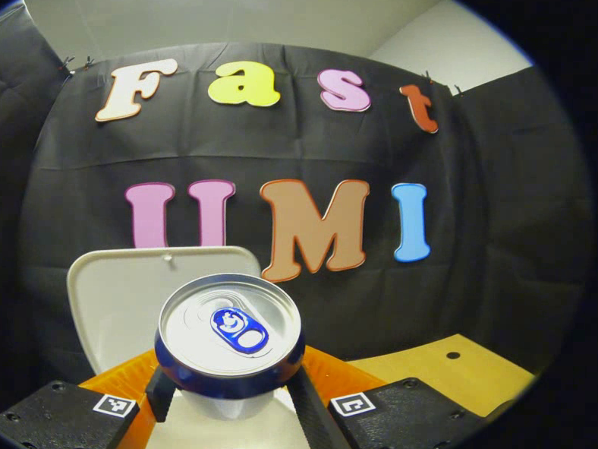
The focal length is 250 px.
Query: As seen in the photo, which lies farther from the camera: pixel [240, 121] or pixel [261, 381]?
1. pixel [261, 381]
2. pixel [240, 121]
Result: 2. pixel [240, 121]
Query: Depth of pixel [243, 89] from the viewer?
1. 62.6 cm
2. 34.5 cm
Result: 1. 62.6 cm
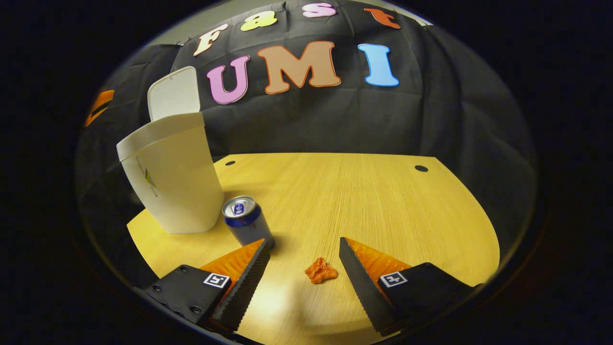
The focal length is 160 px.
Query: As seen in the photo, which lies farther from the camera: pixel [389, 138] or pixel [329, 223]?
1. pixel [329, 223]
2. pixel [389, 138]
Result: 2. pixel [389, 138]
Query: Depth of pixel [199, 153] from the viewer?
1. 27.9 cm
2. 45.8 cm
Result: 1. 27.9 cm
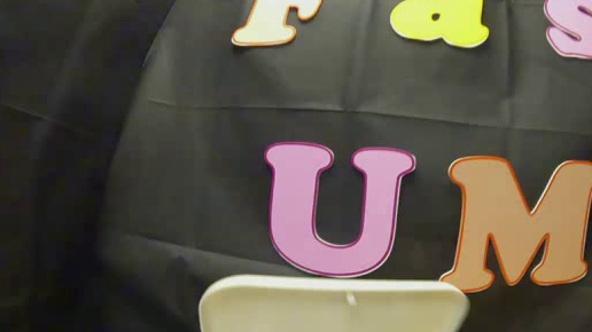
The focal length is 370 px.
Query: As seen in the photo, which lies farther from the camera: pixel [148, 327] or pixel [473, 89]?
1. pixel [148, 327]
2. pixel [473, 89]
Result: 1. pixel [148, 327]
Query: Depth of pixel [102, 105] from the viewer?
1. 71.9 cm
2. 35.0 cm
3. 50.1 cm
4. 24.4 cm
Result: 1. 71.9 cm
